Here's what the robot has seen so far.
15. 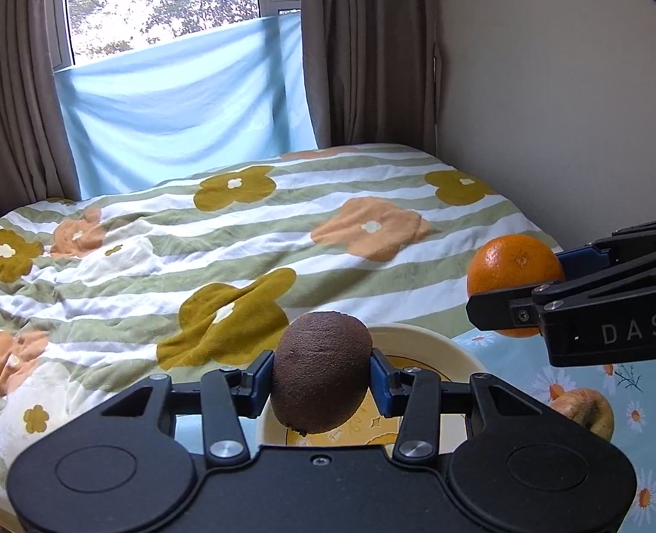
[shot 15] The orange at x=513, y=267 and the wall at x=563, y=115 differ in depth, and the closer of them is the orange.
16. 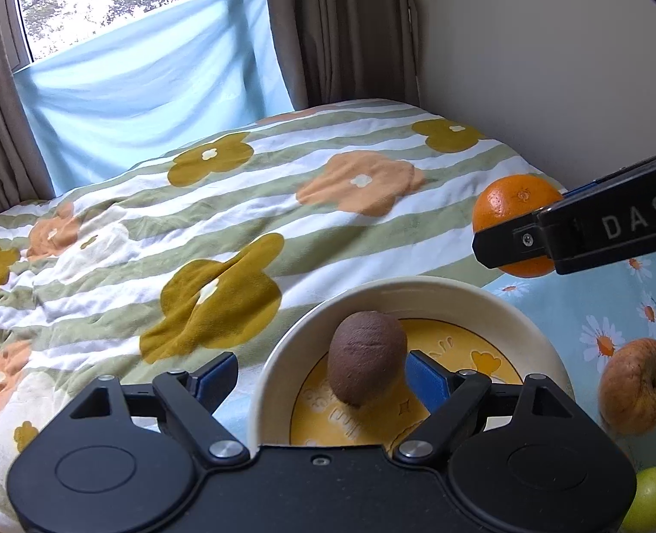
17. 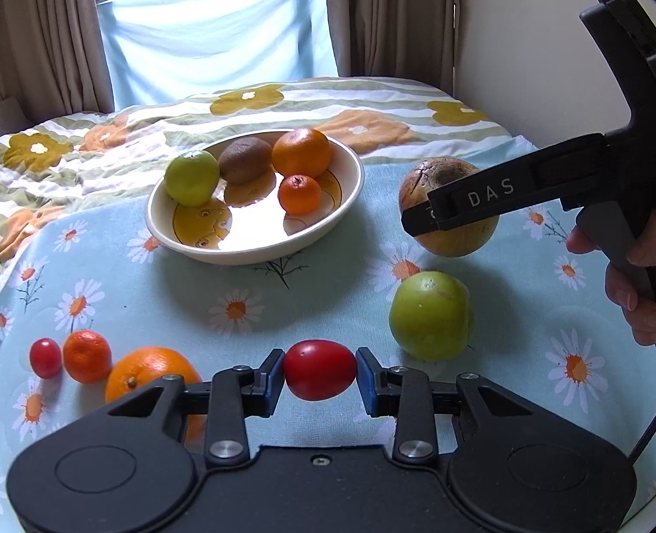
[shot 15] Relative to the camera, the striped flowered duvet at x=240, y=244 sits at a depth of 29.4 inches.
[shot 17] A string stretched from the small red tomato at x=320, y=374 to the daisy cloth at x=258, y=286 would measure 4.7 inches.
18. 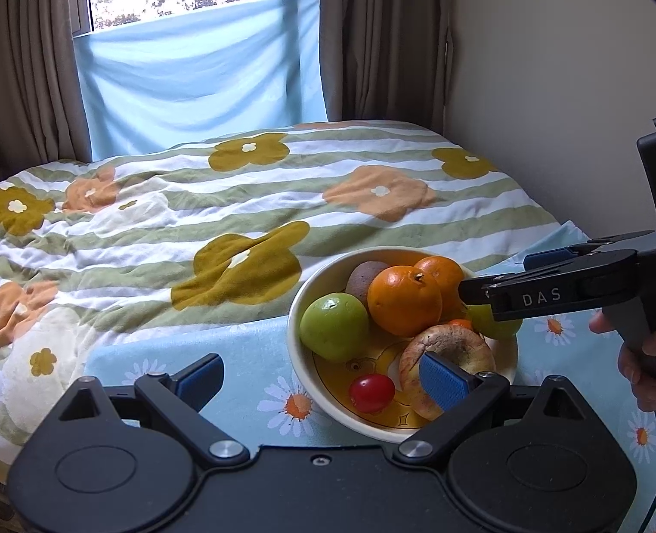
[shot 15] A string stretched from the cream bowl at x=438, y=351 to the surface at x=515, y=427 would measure 8.5 inches.
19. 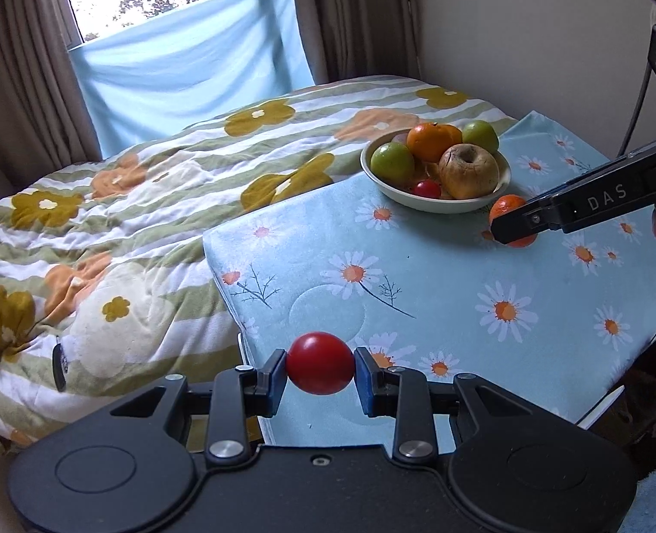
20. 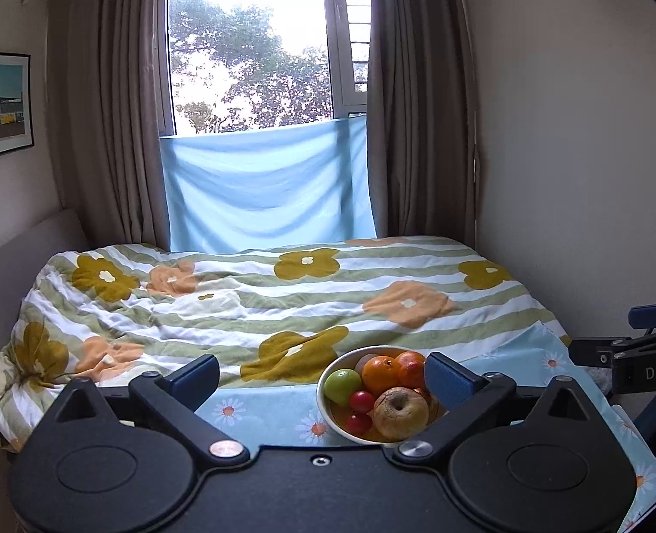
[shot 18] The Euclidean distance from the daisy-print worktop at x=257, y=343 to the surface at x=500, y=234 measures 24.1 inches.
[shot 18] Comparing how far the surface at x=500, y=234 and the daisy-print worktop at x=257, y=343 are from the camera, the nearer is the daisy-print worktop at x=257, y=343.
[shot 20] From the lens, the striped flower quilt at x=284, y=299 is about 42.0 inches away.
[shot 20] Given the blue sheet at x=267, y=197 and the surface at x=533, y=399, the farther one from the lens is the blue sheet at x=267, y=197.
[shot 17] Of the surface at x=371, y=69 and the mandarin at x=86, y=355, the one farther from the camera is the surface at x=371, y=69.
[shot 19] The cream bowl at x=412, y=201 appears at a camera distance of 13.2 inches.
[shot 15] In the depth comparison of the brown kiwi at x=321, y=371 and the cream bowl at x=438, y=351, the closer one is the brown kiwi.
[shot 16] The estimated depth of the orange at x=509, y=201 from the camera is 5.3 inches.
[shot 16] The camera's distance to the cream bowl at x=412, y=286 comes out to 8.6 inches.
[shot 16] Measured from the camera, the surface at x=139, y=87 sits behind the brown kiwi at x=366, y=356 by 31.0 inches.
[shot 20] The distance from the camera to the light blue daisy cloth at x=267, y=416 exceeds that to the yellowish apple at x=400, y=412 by 3.1 inches.
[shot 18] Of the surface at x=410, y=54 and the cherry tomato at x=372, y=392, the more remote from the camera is the surface at x=410, y=54.
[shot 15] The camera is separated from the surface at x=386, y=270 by 25.7 inches.
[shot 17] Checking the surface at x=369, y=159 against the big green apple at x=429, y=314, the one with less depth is the big green apple at x=429, y=314.
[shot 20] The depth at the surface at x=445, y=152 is 57.0 inches.
